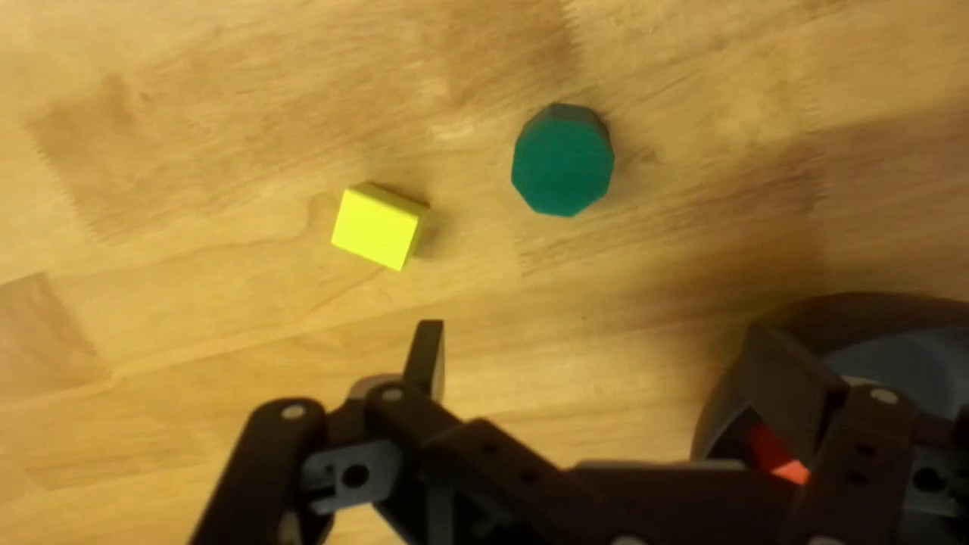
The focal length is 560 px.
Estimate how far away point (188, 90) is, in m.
0.259
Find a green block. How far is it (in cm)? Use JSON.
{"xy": [562, 168], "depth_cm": 20.9}
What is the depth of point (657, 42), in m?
0.220
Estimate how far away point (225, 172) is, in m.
0.275
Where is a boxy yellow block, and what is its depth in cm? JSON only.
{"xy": [377, 228], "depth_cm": 24.3}
